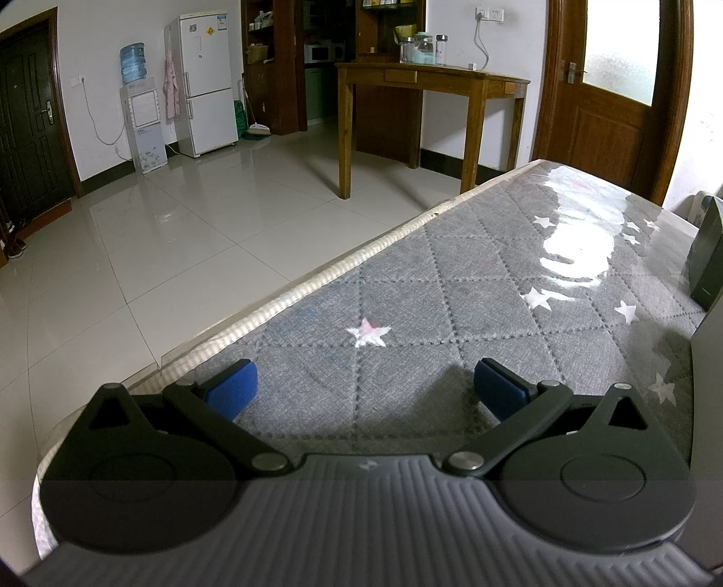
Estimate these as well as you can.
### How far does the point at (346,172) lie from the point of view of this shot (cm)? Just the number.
181.3

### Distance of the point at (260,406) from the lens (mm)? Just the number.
135

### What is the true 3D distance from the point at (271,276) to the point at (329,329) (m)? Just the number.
1.197

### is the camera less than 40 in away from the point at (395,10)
Nope

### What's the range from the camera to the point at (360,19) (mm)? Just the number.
2028

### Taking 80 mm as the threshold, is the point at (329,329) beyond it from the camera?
Yep

